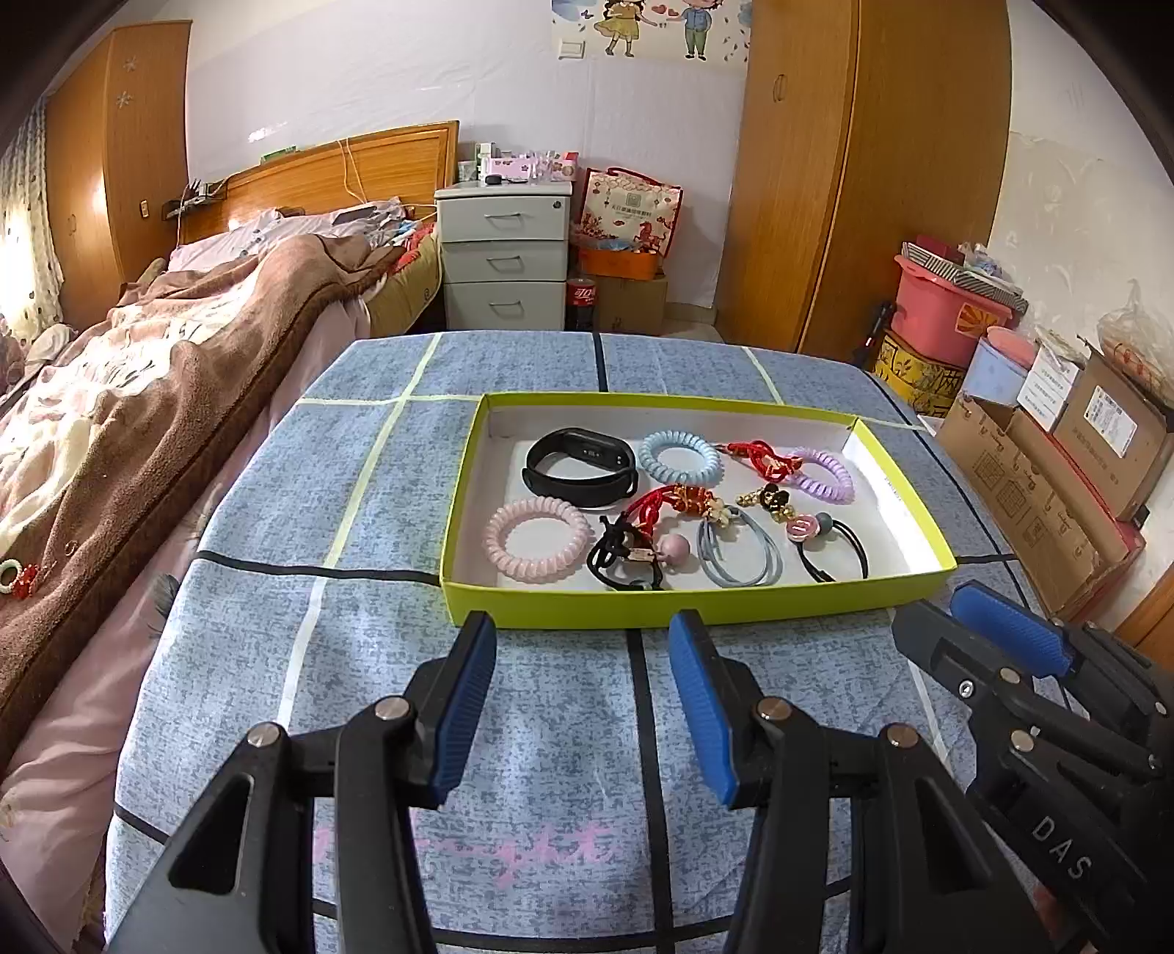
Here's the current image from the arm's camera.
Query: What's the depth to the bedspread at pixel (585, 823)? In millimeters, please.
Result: ~138 millimeters
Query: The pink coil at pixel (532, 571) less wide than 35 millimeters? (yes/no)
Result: no
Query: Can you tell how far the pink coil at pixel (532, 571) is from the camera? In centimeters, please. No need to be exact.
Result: ~21 centimeters
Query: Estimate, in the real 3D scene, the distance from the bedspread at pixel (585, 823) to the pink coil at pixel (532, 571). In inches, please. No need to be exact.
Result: ~5 inches
